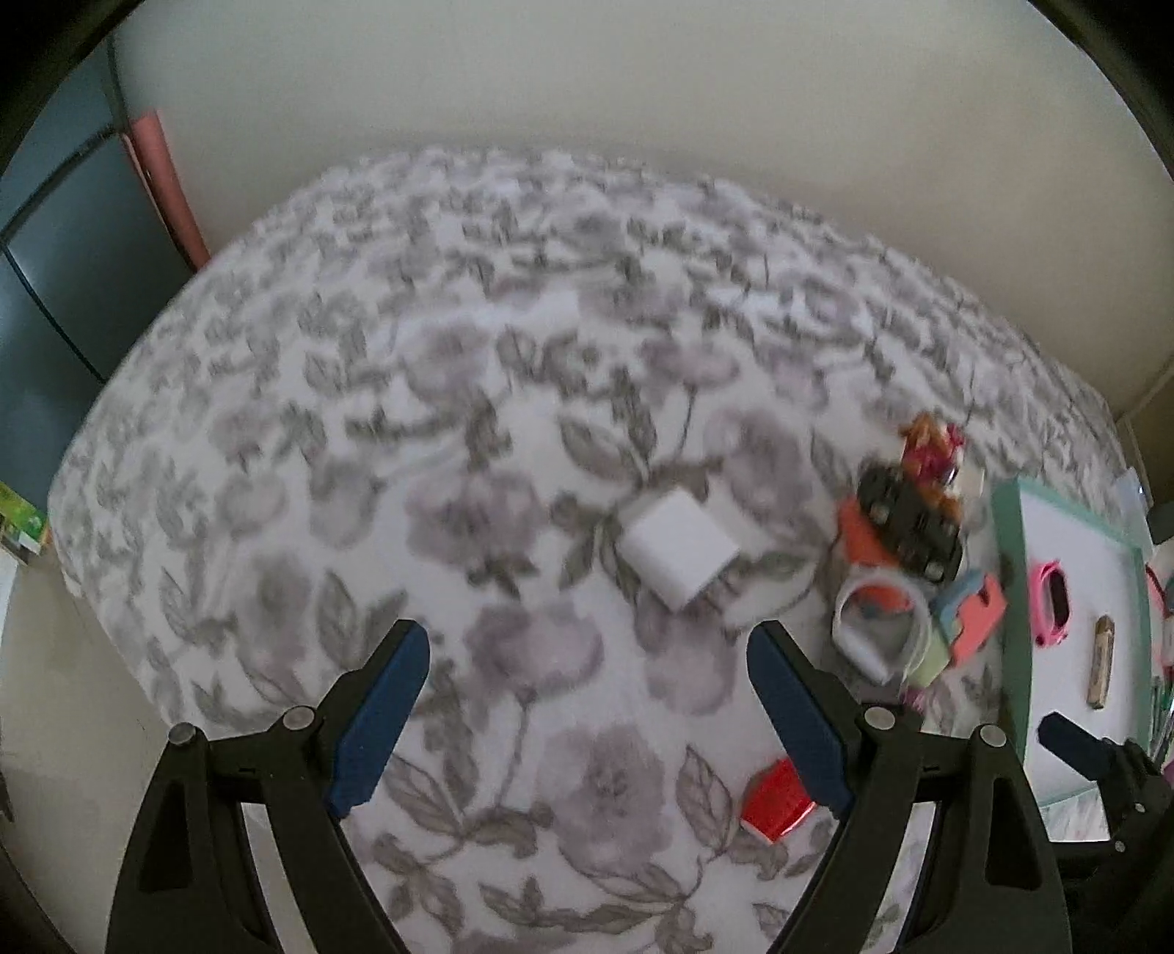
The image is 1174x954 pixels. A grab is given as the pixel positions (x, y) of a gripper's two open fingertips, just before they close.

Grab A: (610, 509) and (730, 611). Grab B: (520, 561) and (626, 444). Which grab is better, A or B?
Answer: A

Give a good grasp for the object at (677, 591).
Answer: [[627, 599], [716, 515]]

